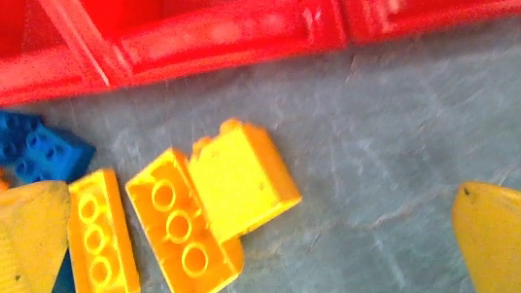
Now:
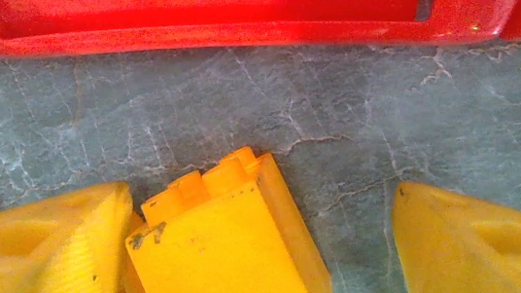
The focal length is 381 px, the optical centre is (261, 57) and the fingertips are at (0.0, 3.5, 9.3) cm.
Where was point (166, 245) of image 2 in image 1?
[201, 160]
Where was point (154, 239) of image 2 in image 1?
[196, 159]
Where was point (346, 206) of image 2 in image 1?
[310, 156]
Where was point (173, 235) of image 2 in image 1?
[204, 154]
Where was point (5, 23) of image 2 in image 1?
[135, 65]
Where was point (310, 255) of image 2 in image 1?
[280, 173]
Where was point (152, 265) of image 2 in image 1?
[197, 167]
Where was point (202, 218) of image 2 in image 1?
[216, 143]
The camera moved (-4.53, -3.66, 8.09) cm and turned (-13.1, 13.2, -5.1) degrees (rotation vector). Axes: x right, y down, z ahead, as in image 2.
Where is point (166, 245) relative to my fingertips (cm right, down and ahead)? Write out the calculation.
Match in image 1: (201, 160)
Lens distortion: small
Without the rotation = (201, 160) rotated by (13.1, -13.2, 5.1) degrees = (104, 64)
Disparity in y = 64 - 245 = -181 px
Pixels from centre = 64 - 57 = 7 px
Depth = (focal length * move down - pixels from centre * move ahead) / disparity = (381 * (-3.66) - 7 * 8.09) / (-181) = (-1394.46 - 56.63) / (-181) = -1451.09 / (-181) = 8.0 cm
Right of the camera = (x - centre x) * depth / focal length = (166 - 261) * 8.0 / 381 = -2.0 cm
Down from the camera = (y - centre y) * depth / focal length = (245 - 57) * 8.0 / 381 = 3.9 cm
From the fingertips = (right, down, depth) - fingertips = (-2.0, 3.9, 8.0) - (0.0, 3.5, 9.3) = (-2.0, 0.4, -1.3) cm
Is that point where the fingertips would close? maybe
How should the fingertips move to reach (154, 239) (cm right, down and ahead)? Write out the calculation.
Match in image 1: (196, 159)
Lens distortion: small
Without the rotation = (196, 159) rotated by (13.1, -13.2, 5.1) degrees = (98, 63)
Disparity in y = 63 - 239 = -176 px
Pixels from centre = 63 - 57 = 6 px
Depth = (focal length * move down - pixels from centre * move ahead) / disparity = (381 * (-3.66) - 6 * 8.09) / (-176) = (-1394.46 - 48.54) / (-176) = -1443 / (-176) = 8.2 cm
Right of the camera = (x - centre x) * depth / focal length = (154 - 261) * 8.2 / 381 = -2.3 cm
Down from the camera = (y - centre y) * depth / focal length = (239 - 57) * 8.2 / 381 = 3.9 cm
From the fingertips = (right, down, depth) - fingertips = (-2.3, 3.9, 8.2) - (0.0, 3.5, 9.3) = (-2.3, 0.4, -1.1) cm
Is that point where the fingertips would close? maybe
